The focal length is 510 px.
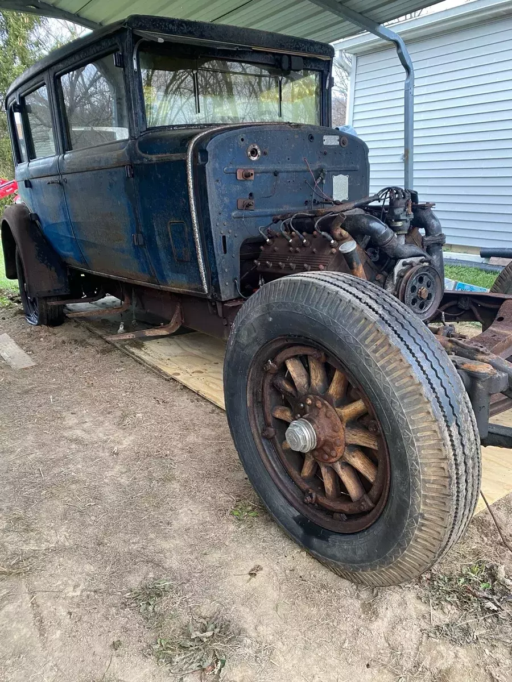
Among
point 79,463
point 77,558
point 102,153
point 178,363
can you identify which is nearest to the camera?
point 77,558

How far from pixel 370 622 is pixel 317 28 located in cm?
700

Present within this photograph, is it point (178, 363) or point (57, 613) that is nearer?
point (57, 613)

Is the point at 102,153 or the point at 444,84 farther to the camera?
the point at 444,84

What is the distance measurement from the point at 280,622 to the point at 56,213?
13.2 feet

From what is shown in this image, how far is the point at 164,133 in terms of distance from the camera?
3.17 meters

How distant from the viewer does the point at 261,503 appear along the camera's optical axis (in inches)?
95.3

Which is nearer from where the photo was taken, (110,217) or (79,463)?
(79,463)

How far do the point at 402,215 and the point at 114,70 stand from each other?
6.86 feet

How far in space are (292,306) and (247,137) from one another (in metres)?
1.54

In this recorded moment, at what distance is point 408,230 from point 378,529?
71.2 inches

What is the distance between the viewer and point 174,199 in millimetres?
3072

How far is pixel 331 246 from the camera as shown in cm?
266

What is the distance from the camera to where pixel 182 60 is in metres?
3.31

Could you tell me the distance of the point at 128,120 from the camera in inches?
128

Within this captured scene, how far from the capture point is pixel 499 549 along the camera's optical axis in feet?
6.99

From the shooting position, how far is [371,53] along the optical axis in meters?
9.64

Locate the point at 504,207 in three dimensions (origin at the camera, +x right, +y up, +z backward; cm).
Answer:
(406, 218, -826)

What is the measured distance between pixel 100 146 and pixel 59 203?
3.47 feet

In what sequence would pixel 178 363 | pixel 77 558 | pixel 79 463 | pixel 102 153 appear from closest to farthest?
1. pixel 77 558
2. pixel 79 463
3. pixel 102 153
4. pixel 178 363

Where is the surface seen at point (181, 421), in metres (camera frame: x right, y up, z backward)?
(-0.50, -0.54, -3.39)

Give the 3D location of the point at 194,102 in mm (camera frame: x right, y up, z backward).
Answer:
(-417, 1613, -3424)

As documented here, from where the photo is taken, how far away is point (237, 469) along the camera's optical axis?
279 centimetres
